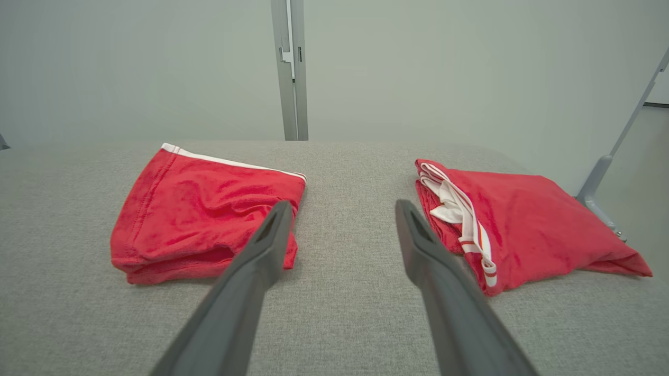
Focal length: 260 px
Q1. Tell me which of pixel x=326, y=218 and pixel x=239, y=65 is more distant from the lens.
A1. pixel x=239, y=65

Q2. Tell me which of pixel x=431, y=31 and pixel x=58, y=190 is more distant from the lens.
A2. pixel x=431, y=31

Q3. Tell me which of pixel x=235, y=152 and pixel x=156, y=278 is more distant from the lens.
A3. pixel x=235, y=152

